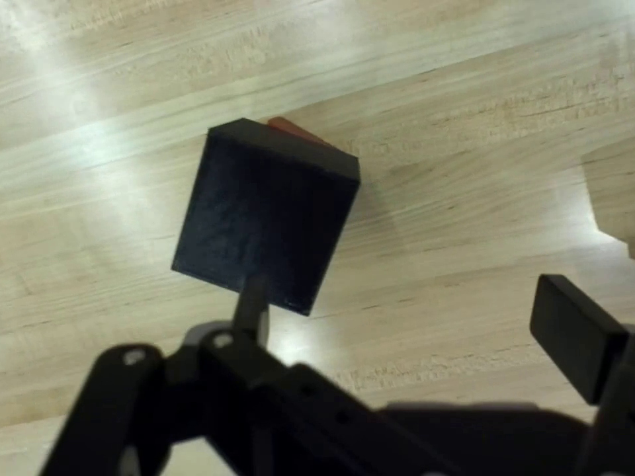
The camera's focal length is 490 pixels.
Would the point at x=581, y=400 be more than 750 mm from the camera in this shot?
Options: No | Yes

No

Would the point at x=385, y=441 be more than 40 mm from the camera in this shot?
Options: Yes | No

Yes

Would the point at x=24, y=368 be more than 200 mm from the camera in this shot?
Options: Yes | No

Yes

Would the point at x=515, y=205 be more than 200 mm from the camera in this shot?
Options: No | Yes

Yes

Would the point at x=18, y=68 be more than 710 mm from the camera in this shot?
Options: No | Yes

No

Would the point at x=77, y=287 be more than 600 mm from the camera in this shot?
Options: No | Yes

No

